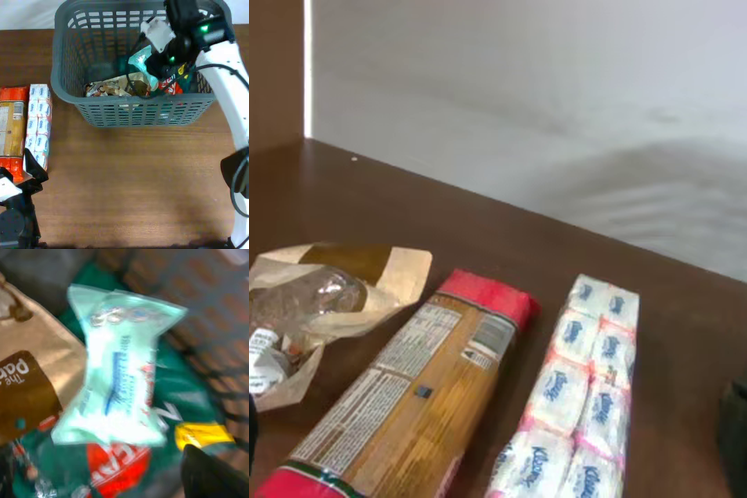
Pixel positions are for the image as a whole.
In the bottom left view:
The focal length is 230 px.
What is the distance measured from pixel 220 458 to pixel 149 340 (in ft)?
0.54

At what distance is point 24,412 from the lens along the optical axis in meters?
0.17

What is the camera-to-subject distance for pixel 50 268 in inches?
10.11

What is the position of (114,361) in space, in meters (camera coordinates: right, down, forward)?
(-0.008, -0.008, 0.163)

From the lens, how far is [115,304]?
17.4 centimetres

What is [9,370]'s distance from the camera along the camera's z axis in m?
0.17

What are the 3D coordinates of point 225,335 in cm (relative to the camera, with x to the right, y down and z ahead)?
(8.8, -3.3, 20.8)

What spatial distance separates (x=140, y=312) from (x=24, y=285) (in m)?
0.16

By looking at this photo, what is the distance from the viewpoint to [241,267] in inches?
6.04

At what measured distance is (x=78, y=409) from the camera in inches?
6.48

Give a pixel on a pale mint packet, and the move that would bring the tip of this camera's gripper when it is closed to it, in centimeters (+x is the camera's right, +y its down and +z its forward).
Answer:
[118,377], offset (0.7, -3.2, 6.7)

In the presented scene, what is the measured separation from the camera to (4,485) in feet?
0.26

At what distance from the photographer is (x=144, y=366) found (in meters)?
0.16

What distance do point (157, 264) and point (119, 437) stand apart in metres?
0.15

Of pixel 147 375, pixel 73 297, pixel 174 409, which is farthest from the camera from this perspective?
pixel 174 409

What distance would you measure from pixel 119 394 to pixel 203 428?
5.25 inches

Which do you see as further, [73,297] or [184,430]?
[184,430]

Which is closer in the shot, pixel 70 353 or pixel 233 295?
pixel 233 295
